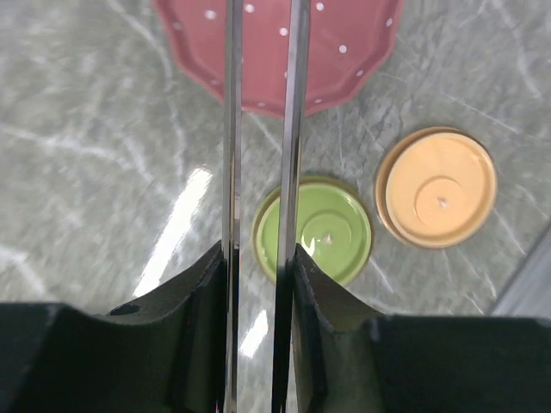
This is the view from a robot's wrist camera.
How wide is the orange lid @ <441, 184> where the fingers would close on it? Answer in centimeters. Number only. 10.5
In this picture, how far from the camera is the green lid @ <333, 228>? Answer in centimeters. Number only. 30.9
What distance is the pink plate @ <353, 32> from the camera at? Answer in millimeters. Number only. 279
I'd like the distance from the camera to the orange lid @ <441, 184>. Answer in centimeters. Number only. 30.7
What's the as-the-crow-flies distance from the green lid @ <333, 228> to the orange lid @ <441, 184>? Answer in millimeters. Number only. 107
